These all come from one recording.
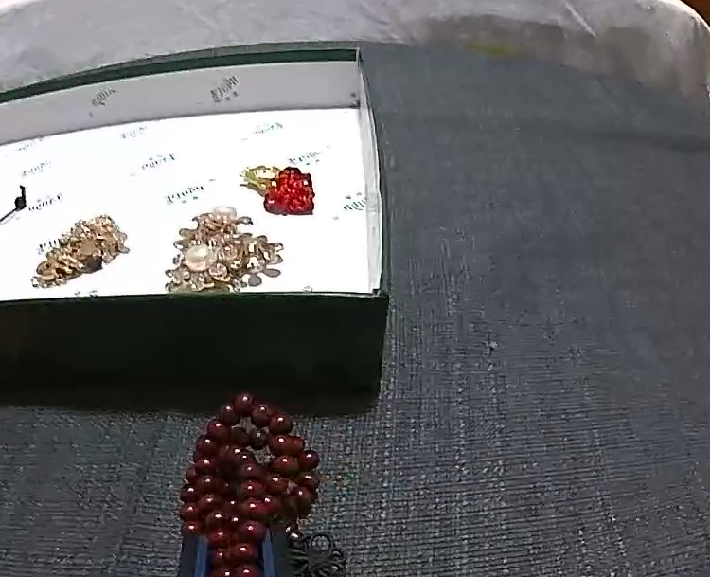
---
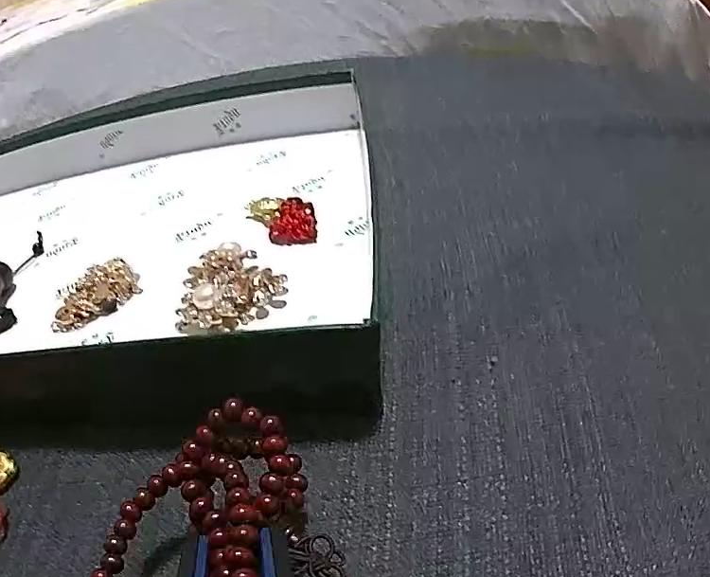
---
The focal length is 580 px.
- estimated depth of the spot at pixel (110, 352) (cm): 15
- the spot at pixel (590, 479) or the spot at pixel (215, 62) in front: spot at pixel (590, 479)
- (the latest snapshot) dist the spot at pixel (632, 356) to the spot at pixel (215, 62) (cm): 47
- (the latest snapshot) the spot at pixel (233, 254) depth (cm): 22
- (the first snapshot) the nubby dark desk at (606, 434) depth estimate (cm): 15
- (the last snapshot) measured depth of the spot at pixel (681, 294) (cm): 20
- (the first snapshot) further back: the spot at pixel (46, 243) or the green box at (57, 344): spot at pixel (46, 243)
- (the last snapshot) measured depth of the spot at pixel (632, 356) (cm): 18
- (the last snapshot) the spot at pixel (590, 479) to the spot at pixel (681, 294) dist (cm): 10
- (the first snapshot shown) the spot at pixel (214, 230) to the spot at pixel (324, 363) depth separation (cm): 6
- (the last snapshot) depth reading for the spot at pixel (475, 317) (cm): 20
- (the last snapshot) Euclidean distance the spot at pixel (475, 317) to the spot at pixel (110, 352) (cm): 12
